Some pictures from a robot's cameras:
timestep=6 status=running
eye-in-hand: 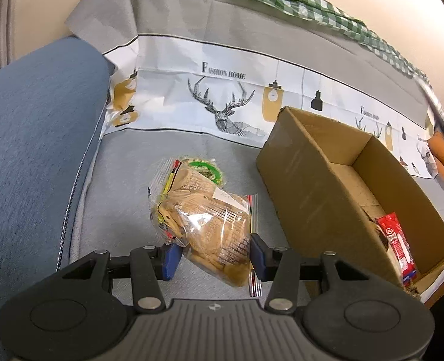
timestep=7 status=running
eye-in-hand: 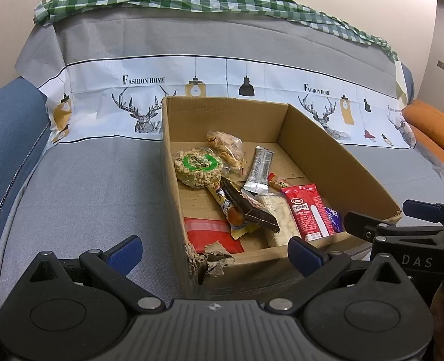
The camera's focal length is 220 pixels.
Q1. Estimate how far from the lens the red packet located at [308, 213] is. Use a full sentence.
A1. The red packet located at [308, 213] sits 30.7 centimetres from the camera.

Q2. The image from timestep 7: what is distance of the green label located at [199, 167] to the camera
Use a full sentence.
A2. The range from the camera to the green label located at [199, 167] is 35.4 centimetres.

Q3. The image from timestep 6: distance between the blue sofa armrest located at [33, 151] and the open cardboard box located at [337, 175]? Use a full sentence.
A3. distance from the blue sofa armrest located at [33, 151] to the open cardboard box located at [337, 175] is roughly 30.4 centimetres

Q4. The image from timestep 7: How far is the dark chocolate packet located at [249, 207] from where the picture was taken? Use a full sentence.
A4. The dark chocolate packet located at [249, 207] lies at roughly 27.4 centimetres from the camera.

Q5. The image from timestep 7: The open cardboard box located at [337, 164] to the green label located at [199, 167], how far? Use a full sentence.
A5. The segment joining the open cardboard box located at [337, 164] and the green label located at [199, 167] has a length of 23.5 centimetres.

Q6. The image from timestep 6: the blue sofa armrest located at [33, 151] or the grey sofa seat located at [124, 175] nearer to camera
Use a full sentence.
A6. Between the blue sofa armrest located at [33, 151] and the grey sofa seat located at [124, 175], the one more in the foreground is the blue sofa armrest.

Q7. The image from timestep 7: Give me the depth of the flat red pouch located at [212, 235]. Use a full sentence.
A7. The depth of the flat red pouch located at [212, 235] is 26.7 centimetres.

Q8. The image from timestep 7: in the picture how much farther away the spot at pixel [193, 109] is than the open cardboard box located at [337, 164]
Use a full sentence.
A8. Relative to the open cardboard box located at [337, 164], the spot at pixel [193, 109] is further back by 6.7 centimetres.

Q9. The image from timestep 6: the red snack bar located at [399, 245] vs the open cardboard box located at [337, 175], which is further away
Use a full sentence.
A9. Of the red snack bar located at [399, 245] and the open cardboard box located at [337, 175], the more distant from the viewpoint is the red snack bar.

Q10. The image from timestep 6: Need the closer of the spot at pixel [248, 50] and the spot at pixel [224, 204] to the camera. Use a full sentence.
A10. In the depth comparison of the spot at pixel [248, 50] and the spot at pixel [224, 204], the closer one is the spot at pixel [224, 204].

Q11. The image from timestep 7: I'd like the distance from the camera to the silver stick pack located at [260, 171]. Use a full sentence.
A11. Along the camera's viewing axis, the silver stick pack located at [260, 171] is 40.0 centimetres out.

